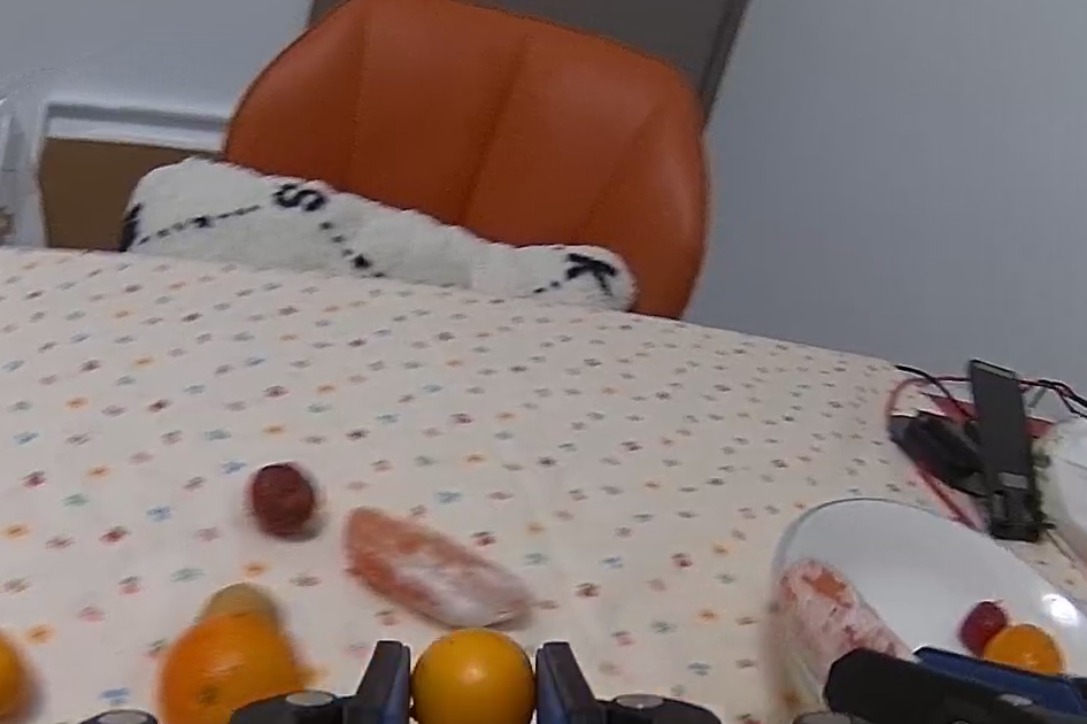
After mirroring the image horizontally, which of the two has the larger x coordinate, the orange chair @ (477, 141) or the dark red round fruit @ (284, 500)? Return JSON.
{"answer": "the dark red round fruit"}
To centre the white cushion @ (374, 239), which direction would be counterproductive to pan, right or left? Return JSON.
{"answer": "right"}
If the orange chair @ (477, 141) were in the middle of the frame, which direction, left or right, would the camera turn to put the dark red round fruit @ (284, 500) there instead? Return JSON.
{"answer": "left"}
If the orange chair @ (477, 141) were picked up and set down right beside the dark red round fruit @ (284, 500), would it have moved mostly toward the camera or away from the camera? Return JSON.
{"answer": "toward the camera"}
